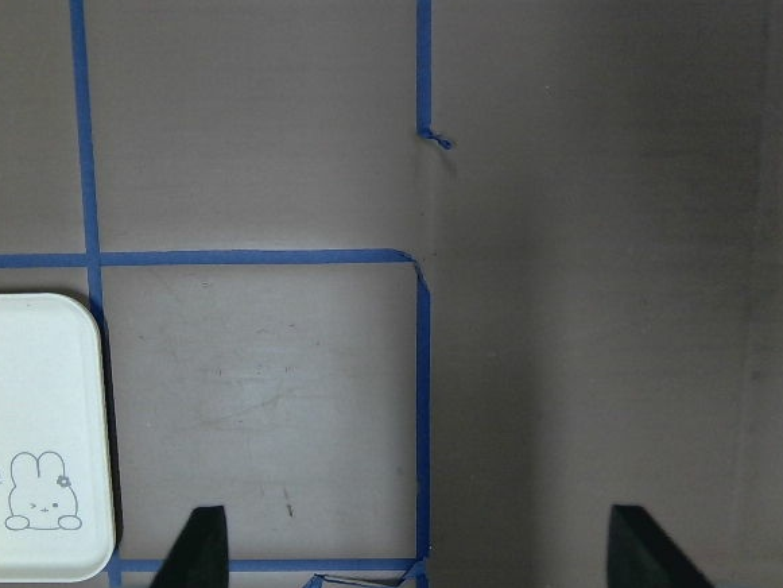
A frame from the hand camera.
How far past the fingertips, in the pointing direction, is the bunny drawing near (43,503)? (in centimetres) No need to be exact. about 30cm
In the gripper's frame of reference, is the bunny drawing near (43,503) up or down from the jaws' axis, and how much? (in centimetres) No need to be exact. down by 14cm
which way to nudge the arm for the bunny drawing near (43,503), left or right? left
